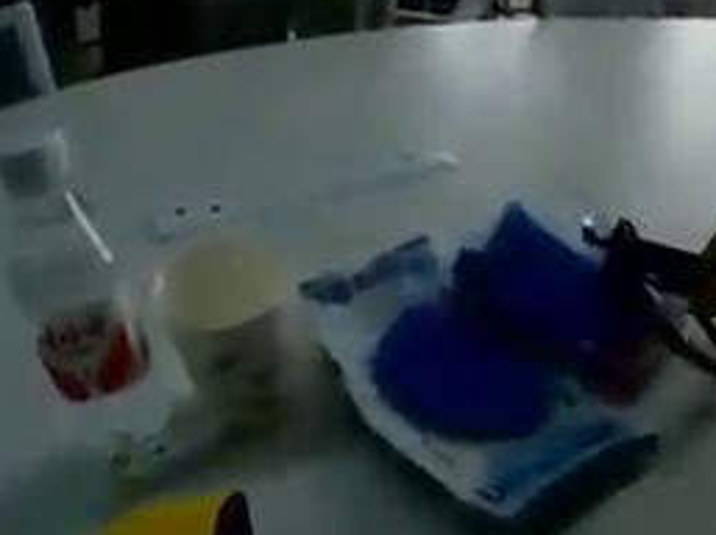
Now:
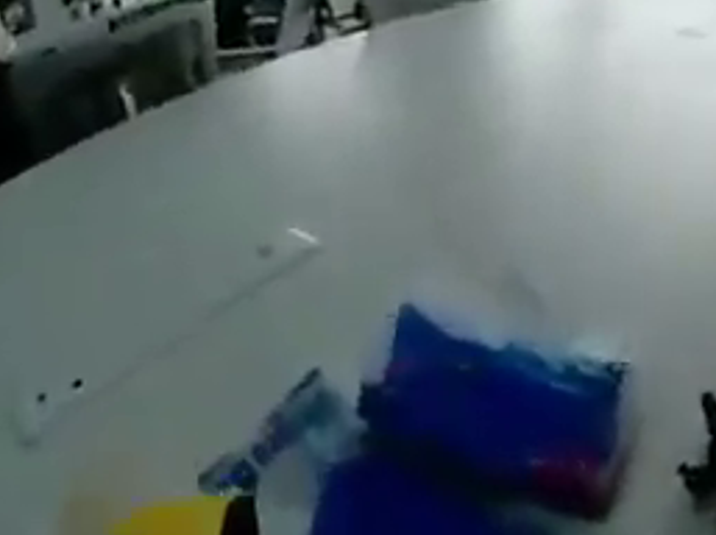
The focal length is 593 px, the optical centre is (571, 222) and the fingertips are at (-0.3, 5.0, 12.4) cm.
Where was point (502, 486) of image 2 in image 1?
[553, 356]
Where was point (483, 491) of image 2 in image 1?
[534, 356]
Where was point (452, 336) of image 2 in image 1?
[548, 232]
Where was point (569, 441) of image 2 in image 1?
[613, 338]
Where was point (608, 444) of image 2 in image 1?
[638, 347]
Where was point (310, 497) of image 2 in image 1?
[385, 322]
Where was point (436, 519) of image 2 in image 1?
[485, 362]
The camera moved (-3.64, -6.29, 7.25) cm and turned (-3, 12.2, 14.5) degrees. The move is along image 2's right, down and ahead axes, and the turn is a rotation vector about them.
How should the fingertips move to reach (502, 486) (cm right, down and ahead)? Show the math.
Same point in image 1: (553, 356)
Lens distortion: too large to triangulate
Depth ~ 28.3 cm
Right of the camera ~ -3.5 cm
Down from the camera ~ 13.6 cm
From the fingertips = (right, down, depth) - fingertips = (-3.5, 13.6, 28.3) - (-0.3, 5.0, 12.4) = (-3.2, 8.6, 15.9) cm
Between the fingers? no
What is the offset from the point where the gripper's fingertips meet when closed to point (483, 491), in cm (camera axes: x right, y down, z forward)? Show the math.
Same point in image 1: (534, 356)
Lens distortion: too large to triangulate
Depth ~ 28.2 cm
Right of the camera ~ -4.5 cm
Down from the camera ~ 13.9 cm
From the fingertips = (right, down, depth) - fingertips = (-4.5, 13.9, 28.2) - (-0.3, 5.0, 12.4) = (-4.2, 8.9, 15.8) cm
Between the fingers? no
